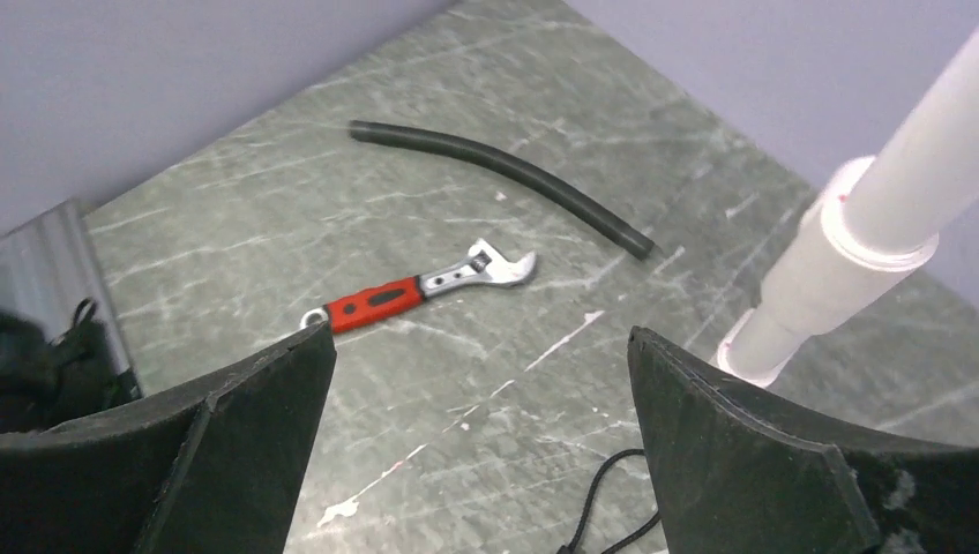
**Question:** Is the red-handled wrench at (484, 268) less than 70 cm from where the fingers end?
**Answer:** yes

